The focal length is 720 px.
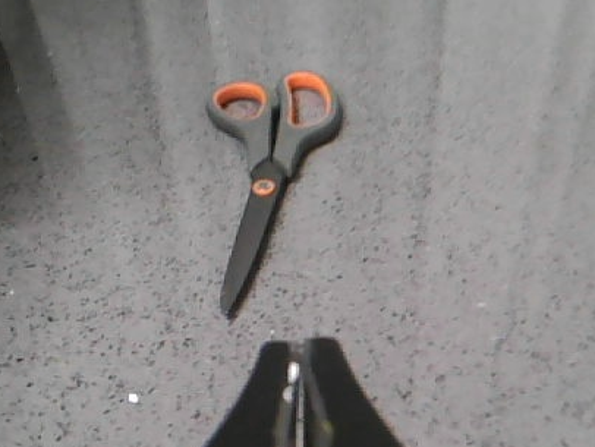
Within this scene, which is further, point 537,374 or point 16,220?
point 16,220

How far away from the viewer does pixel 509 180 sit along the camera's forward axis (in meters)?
0.37

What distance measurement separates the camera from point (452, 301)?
30.5 cm

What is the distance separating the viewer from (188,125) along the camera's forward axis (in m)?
0.42

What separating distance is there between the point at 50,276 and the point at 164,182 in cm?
8.0

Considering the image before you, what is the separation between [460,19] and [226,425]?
48.1 centimetres

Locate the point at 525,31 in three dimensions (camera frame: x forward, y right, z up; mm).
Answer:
(499, 160, 134)

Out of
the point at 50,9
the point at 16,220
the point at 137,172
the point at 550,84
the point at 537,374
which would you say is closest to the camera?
the point at 537,374

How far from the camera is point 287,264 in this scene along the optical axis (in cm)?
32.6

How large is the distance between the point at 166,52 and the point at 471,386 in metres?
0.33

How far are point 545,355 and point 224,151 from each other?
20.2cm

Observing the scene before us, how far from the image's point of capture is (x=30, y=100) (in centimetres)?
44.7

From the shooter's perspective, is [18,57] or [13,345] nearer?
[13,345]

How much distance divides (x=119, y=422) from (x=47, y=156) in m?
0.19

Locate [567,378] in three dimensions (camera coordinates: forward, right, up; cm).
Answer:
(27.3, 10.1, -5.8)

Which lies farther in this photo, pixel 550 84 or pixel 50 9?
pixel 50 9

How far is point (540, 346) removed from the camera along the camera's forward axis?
28.5cm

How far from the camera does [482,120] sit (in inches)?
16.20

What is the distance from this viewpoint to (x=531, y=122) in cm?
40.8

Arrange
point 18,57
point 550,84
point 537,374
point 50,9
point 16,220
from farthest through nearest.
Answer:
1. point 50,9
2. point 18,57
3. point 550,84
4. point 16,220
5. point 537,374

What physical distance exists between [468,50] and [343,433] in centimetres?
43.4

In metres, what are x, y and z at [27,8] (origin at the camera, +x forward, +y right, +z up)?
(0.562, -0.212, 0.169)

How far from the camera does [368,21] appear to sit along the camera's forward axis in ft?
1.71
